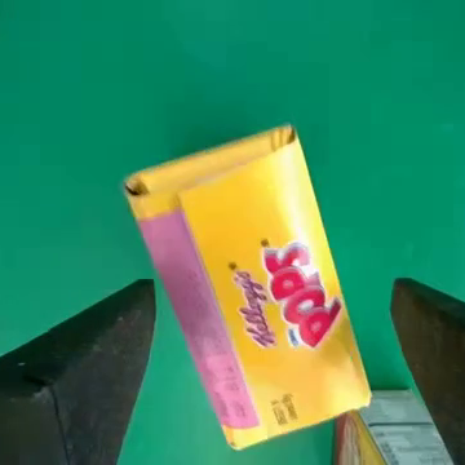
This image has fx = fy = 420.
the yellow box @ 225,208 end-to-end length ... 3 inches
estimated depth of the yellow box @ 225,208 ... 4 inches
